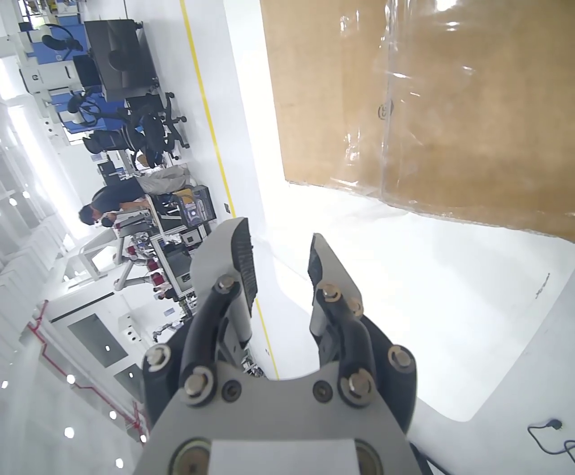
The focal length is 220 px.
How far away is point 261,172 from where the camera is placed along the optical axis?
586mm

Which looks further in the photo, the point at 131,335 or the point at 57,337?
the point at 131,335

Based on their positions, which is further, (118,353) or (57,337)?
(118,353)

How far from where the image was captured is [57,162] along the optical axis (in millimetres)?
4011

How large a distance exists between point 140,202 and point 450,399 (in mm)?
3325

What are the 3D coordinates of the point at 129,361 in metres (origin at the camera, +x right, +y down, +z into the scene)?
(-3.922, 3.190, 5.342)

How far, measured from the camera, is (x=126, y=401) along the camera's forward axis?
512.5cm

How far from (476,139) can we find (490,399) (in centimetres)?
45.3

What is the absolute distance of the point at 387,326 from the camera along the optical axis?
0.443m

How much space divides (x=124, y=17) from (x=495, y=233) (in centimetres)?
456.0

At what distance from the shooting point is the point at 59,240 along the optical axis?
4.556m

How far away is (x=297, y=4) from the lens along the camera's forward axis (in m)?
0.149

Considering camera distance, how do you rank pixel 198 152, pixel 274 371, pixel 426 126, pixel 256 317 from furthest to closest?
pixel 274 371 > pixel 256 317 > pixel 198 152 > pixel 426 126

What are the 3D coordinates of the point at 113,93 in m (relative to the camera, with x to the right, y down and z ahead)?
(-2.087, -1.824, 2.513)

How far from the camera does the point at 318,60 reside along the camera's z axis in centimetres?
15.8

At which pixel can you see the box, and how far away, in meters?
[427,98], 0.115 meters

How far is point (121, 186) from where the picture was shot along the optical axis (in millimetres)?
2625

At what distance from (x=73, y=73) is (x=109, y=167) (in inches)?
81.01
